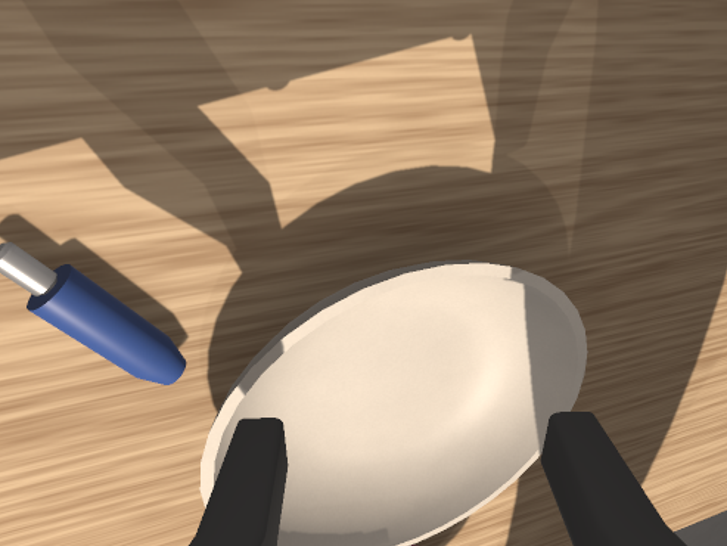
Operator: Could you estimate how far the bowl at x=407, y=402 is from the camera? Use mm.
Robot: roughly 164 millimetres
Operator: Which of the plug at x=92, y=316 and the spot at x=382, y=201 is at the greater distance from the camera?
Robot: the spot at x=382, y=201
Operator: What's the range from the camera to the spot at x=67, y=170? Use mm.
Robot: roughly 99 millimetres
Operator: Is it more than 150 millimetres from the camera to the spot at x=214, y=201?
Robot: no
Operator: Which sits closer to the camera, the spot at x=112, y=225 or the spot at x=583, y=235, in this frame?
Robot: the spot at x=112, y=225
